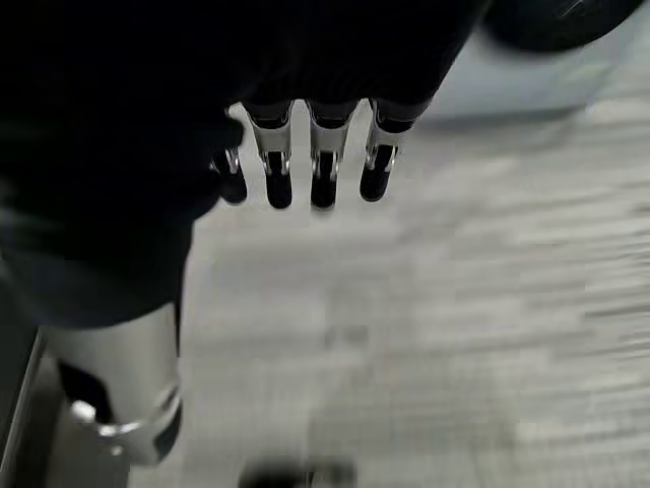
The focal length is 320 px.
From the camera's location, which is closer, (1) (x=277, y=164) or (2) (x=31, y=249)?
(2) (x=31, y=249)

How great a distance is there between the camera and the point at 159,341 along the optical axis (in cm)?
6.6

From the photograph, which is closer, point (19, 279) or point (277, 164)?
point (19, 279)

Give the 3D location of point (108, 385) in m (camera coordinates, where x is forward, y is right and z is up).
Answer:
(0.062, -0.039, -0.024)

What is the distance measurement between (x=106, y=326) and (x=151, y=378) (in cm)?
1.7

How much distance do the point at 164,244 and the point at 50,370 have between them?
53.1 cm

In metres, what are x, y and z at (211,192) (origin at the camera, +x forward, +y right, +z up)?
(0.065, -0.020, 0.014)

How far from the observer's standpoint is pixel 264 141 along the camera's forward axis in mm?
153

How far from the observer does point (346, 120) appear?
5.28 inches

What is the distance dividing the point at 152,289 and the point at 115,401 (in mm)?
25

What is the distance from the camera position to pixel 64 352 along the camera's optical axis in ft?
0.19

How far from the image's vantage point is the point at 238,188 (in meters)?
0.18

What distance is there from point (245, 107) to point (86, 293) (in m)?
0.08

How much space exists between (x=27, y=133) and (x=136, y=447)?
6.8 centimetres

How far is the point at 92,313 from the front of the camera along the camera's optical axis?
0.06 m

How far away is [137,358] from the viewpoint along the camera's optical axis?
0.207ft

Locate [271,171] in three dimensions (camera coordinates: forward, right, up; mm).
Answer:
(182, -21, 50)

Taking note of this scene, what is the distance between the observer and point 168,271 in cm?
6.2

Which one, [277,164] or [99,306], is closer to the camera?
[99,306]

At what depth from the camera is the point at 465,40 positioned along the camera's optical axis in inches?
2.99
